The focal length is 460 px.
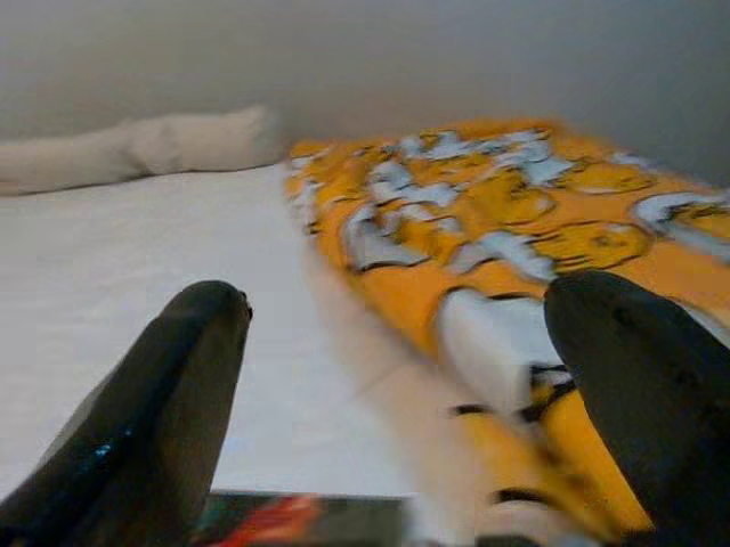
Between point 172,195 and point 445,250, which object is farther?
point 172,195

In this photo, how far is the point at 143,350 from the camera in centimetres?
6.9

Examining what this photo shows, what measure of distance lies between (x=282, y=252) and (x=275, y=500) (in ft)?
1.267

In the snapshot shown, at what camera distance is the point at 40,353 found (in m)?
0.442

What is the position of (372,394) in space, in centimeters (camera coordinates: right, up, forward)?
(0.6, -9.0, 33.5)

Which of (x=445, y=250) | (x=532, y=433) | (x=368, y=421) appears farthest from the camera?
(x=445, y=250)

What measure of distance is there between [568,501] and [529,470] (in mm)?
23

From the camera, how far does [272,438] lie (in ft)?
1.002

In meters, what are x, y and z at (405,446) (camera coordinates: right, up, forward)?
(0.026, -0.109, 0.287)

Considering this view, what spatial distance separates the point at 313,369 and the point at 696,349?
0.323m

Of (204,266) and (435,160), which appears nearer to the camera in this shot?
(204,266)

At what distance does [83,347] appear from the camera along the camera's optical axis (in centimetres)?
44.4

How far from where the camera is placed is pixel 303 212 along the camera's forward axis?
0.678 m

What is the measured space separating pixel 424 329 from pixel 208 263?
0.397 metres

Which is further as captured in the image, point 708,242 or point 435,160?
point 435,160

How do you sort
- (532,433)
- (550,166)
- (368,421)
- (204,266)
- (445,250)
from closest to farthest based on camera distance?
(532,433), (368,421), (445,250), (204,266), (550,166)

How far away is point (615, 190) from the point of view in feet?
2.062

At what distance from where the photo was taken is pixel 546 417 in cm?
20.2

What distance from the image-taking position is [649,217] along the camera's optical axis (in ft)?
1.739

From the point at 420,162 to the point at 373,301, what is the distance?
54.8 centimetres

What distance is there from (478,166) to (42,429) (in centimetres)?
72.6

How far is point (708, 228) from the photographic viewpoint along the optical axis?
1.597ft

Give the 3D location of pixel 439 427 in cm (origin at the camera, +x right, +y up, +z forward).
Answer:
(4.9, -10.1, 29.7)
